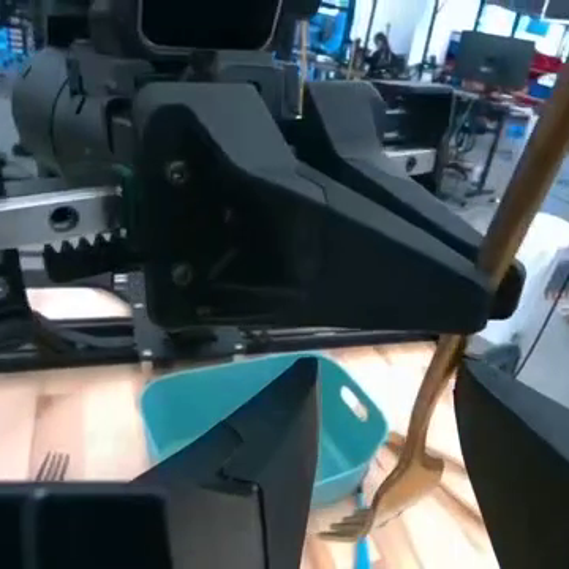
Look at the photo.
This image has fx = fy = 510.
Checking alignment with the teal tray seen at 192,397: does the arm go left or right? Relative to my fingers, the teal tray seen at 192,397 is on my left.
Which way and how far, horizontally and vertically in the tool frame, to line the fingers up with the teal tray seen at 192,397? The in-plane displacement from the gripper axis to the teal tray seen at 192,397 amounts to 6.2 inches left and 8.5 inches down.
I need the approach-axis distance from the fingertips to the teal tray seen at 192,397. Along where the gripper points, the separation between its tips and the teal tray seen at 192,397 is 12.8 inches.
